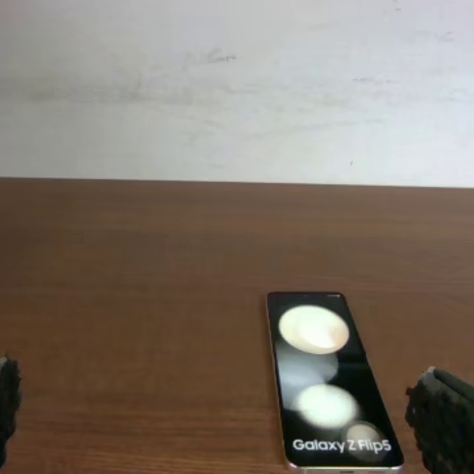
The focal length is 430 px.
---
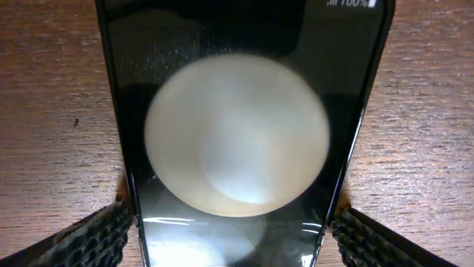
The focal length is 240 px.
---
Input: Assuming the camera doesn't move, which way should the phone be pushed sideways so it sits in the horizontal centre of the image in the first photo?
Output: left
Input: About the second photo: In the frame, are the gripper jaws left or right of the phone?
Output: left
